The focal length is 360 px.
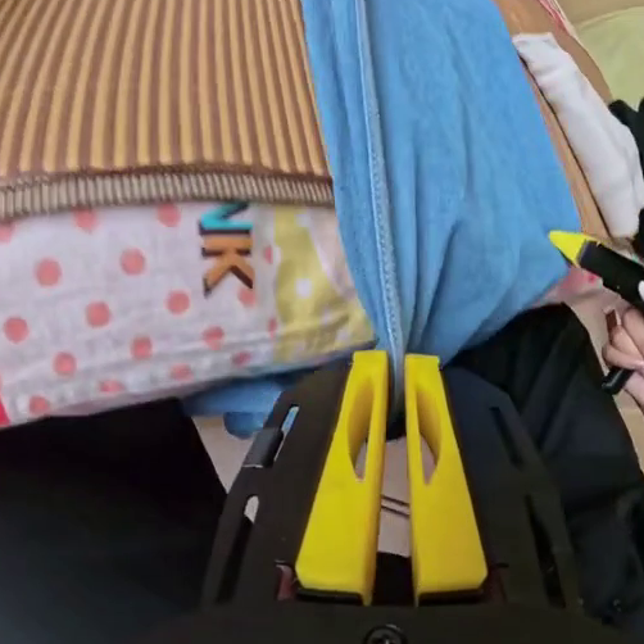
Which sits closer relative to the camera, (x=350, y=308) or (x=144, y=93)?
(x=144, y=93)

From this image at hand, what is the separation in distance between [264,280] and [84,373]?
0.08m

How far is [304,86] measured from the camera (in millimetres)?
164

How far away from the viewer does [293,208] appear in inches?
6.13

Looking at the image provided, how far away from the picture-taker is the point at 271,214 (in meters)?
0.15

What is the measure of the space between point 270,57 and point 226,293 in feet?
0.39

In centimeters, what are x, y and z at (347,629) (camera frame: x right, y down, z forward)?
(0.1, 4.8, 4.4)

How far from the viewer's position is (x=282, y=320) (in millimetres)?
168

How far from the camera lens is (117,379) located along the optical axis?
0.452 ft

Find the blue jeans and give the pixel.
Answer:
(422, 107)

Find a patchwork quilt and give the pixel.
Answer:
(75,299)

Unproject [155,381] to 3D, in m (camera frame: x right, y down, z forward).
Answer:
(-0.072, 0.024, 0.149)

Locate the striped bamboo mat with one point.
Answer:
(101, 42)

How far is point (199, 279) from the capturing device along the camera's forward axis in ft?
0.46

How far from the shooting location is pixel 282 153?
148mm

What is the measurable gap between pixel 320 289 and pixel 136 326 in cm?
8.3

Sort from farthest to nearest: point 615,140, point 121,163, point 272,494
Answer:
1. point 615,140
2. point 121,163
3. point 272,494

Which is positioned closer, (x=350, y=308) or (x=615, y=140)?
(x=350, y=308)

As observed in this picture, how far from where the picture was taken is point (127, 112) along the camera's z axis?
0.12 m

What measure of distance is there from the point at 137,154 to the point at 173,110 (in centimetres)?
2.6
